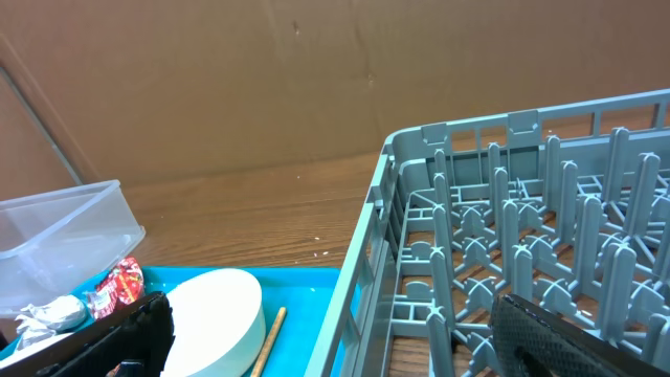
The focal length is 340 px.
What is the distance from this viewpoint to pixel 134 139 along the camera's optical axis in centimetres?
80.0

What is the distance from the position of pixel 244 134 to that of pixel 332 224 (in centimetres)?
33.9

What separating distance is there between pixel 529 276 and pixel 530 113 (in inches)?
8.81

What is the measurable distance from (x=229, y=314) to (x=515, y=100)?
0.51 metres

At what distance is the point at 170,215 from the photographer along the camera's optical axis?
640 mm

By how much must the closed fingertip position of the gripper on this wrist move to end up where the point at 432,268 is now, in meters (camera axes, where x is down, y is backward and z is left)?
(0.021, -0.135, -0.069)

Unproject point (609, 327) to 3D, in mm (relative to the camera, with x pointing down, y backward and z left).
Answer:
(91, -217, -180)

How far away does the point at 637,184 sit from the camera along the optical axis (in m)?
0.28

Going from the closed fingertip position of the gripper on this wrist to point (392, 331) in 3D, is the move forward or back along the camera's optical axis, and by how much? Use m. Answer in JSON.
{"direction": "forward", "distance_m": 0.181}

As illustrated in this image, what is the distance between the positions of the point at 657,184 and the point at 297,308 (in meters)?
0.39

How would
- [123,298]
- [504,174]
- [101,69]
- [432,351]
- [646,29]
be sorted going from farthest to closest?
[101,69]
[646,29]
[123,298]
[504,174]
[432,351]

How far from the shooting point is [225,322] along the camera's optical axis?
29.1cm

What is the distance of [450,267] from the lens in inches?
12.00

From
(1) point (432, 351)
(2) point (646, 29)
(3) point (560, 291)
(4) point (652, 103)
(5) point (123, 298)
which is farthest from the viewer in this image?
(2) point (646, 29)

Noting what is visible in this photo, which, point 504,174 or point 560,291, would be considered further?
point 504,174

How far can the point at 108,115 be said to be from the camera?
0.79 m

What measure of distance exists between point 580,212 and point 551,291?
6.2cm

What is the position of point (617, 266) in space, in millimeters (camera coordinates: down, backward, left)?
(46, -192, -163)

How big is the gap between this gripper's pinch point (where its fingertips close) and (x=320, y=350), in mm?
92

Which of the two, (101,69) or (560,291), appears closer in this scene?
(560,291)

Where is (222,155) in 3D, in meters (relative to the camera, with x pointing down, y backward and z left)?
(-0.069, -0.745, 0.240)

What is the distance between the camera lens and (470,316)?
10.84 inches

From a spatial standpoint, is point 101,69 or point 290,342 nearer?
point 290,342

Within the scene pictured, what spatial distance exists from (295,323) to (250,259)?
14.4cm

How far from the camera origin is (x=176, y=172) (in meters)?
0.81

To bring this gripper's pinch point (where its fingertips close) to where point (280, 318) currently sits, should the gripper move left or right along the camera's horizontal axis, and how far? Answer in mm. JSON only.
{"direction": "left", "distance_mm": 50}

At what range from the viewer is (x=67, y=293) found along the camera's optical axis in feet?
1.50
